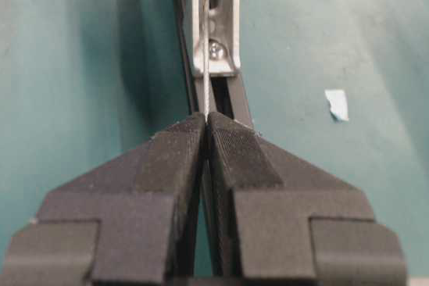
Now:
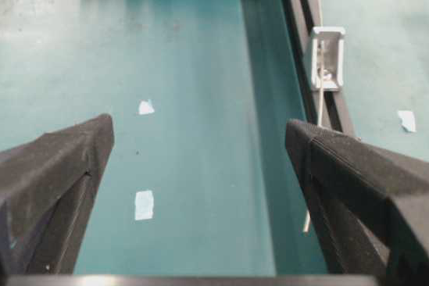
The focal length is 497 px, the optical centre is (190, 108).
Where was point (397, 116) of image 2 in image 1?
[323, 99]
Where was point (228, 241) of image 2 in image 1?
out of view
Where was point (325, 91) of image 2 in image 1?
[214, 76]
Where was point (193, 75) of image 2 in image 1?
[29, 52]
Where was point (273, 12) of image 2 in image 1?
out of view
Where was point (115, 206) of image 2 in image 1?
out of view
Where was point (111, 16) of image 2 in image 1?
out of view
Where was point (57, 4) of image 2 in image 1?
out of view
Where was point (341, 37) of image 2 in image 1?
out of view
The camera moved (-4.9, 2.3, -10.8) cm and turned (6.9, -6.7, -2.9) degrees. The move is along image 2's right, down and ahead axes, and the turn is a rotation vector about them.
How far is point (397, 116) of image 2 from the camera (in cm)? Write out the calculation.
In image 1: (323, 99)
Lens distortion: small
Corrected for the turn = (323, 99) rotated by (-6.9, 6.7, 2.9) degrees = (387, 169)
Parallax in y = 169 - 116 = 53 px
Pixels from centre = 169 - 108 = 61 px
Depth = (focal length * move down - pixels from centre * move ahead) / parallax = (497 * 2.3 - 61 * (-10.8)) / 53 = (1143.1 - (-658.8)) / 53 = 1801.9 / 53 = 34.0 cm
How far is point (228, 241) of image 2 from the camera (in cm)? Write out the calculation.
In image 1: out of view, so can't triangulate
Depth ~ 27.3 cm
